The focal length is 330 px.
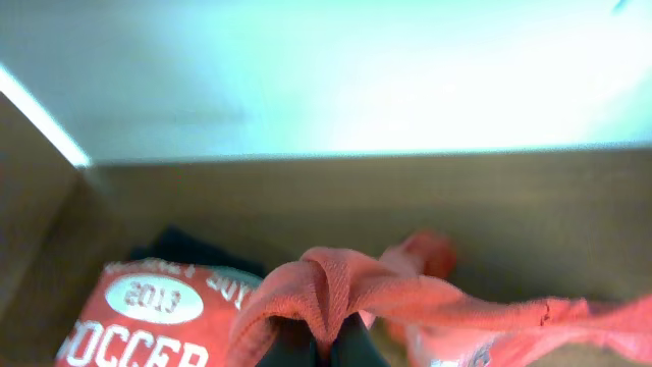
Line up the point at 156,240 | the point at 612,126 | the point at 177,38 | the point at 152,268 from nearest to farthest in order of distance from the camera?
the point at 152,268 → the point at 177,38 → the point at 156,240 → the point at 612,126

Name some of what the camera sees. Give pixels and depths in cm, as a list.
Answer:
- red shirt (143, 321): 44.5 cm

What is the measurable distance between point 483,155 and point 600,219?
255 mm

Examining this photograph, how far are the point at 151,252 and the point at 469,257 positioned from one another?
0.59 metres

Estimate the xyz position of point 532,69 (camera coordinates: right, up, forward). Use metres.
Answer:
(0.379, 0.211, 0.606)

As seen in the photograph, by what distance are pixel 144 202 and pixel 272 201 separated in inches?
11.00

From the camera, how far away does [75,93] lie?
0.63 m

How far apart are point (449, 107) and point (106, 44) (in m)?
0.64

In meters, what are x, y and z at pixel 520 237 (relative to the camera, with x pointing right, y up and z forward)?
(0.374, -0.103, 0.637)

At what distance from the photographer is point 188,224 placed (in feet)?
2.21

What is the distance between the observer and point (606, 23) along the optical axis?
0.54 m

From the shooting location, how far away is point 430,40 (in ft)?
1.83

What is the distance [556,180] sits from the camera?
714 mm

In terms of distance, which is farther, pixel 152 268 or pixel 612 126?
pixel 612 126

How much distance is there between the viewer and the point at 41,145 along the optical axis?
2.252 ft

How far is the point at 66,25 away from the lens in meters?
0.53

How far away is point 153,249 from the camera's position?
628 millimetres

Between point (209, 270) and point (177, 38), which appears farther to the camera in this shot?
point (177, 38)
